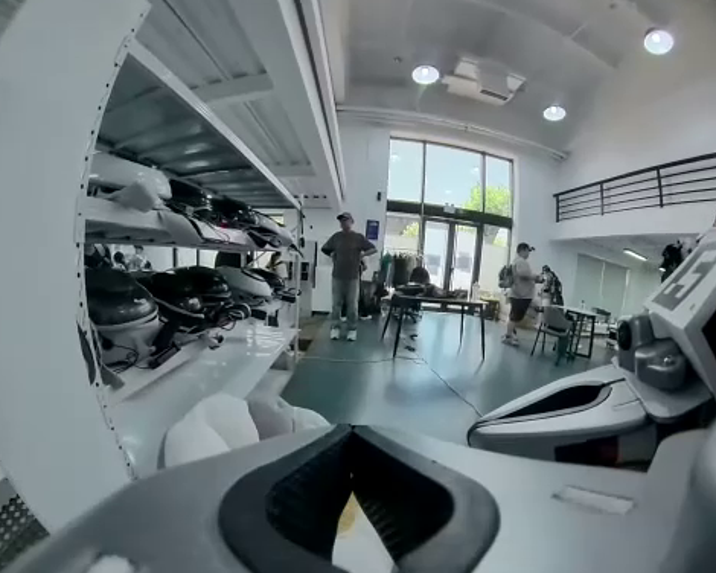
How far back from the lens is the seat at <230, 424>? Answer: 65.5cm
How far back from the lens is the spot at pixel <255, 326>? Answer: 218.2cm
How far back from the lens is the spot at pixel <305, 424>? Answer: 92.5cm
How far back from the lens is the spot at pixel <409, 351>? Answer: 282.2cm
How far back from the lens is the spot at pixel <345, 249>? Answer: 298.1cm
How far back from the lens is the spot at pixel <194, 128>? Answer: 70.7cm
